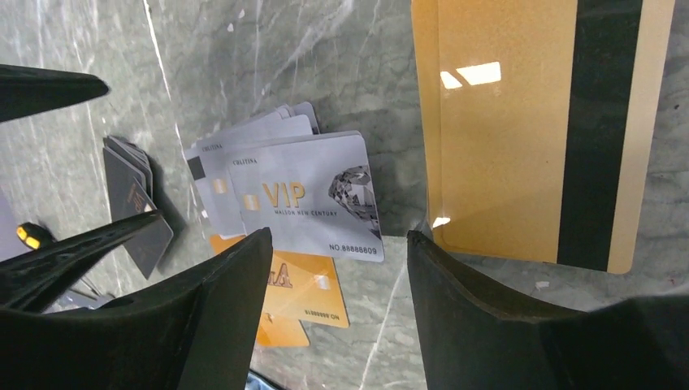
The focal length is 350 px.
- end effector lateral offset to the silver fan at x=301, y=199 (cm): left: 1.7
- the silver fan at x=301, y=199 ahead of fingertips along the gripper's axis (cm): 2.1
